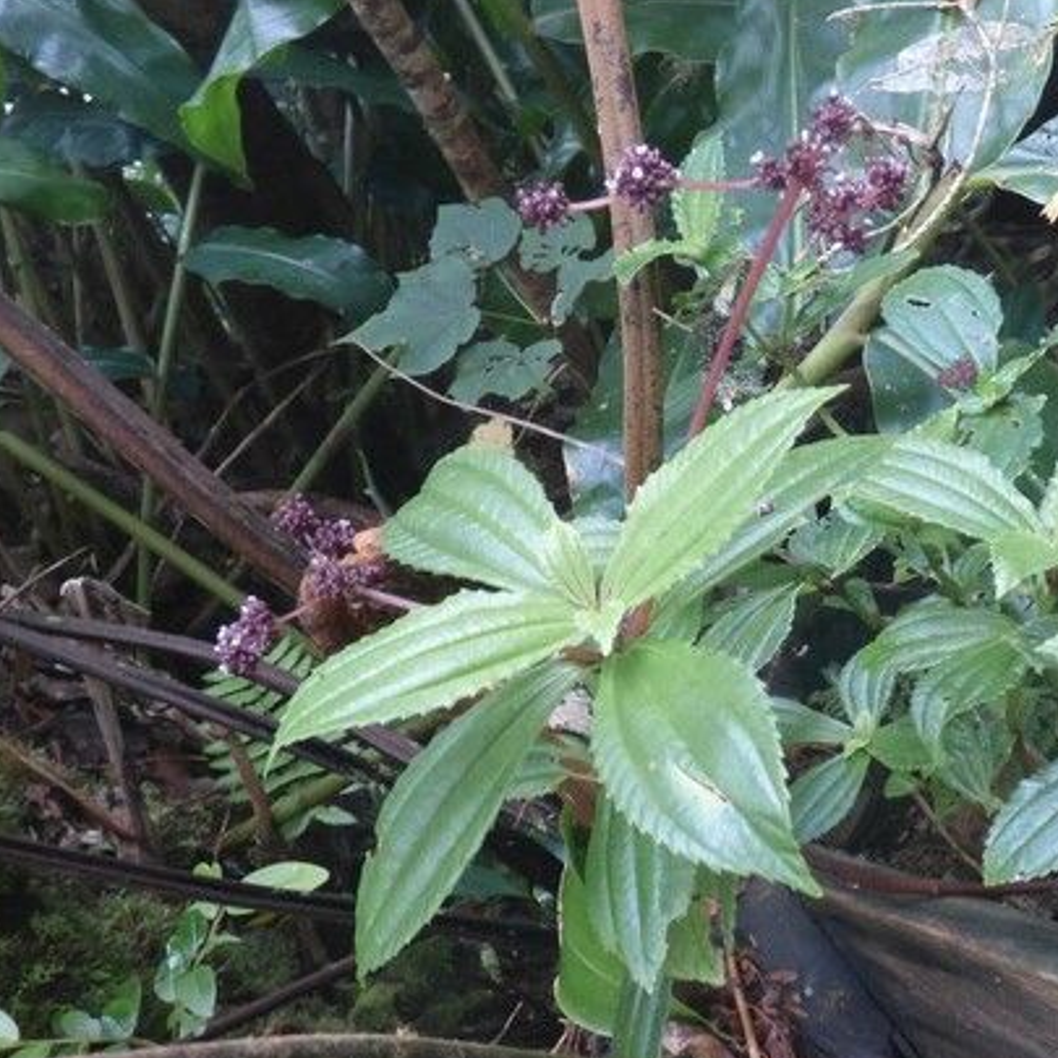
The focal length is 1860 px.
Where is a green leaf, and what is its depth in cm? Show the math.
Pixel: (445, 813)
Opposite edges: (356, 965), (549, 667)
Span in the image = √((549 − 356)² + (965 − 667)²) = 355 px
Real span ≈ 13.3 cm
Depth = focal length × real span ÷ span in the image = 1860 × 13.3 ÷ 355 = 69.7 cm
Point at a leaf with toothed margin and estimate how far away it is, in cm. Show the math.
Pixel: (429, 662)
Opposite edges: (280, 722), (573, 609)
Span in the image = √((573 − 280)² + (722 − 609)²) = 314 px
Real span ≈ 11.1 cm
Depth = focal length × real span ÷ span in the image = 1860 × 11.1 ÷ 314 = 65.8 cm
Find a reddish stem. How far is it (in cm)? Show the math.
Pixel: (743, 306)
Opposite edges: (688, 440), (798, 181)
Span in the image = √((798 − 688)² + (440 − 181)²) = 281 px
Real span ≈ 12.1 cm
Depth = focal length × real span ÷ span in the image = 1860 × 12.1 ÷ 281 = 80.1 cm
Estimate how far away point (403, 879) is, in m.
0.697
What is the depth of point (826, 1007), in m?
0.944
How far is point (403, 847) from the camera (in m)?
0.702
